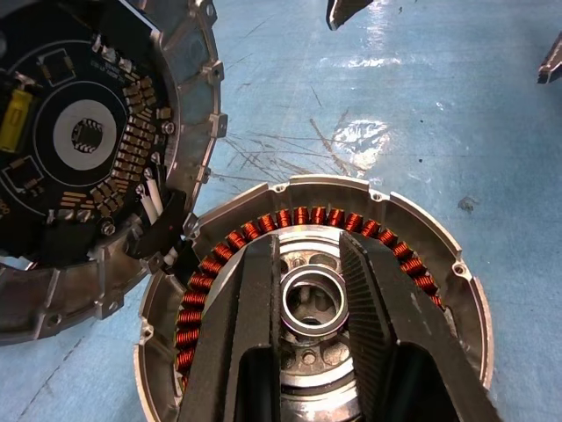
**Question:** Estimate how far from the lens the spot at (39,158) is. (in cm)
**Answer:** about 7 cm

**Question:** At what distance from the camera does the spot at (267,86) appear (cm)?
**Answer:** about 23 cm

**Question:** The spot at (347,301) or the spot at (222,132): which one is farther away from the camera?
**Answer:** the spot at (222,132)

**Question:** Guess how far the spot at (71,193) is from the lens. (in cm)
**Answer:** about 8 cm

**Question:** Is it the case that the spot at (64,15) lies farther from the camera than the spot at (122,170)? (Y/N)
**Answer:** N

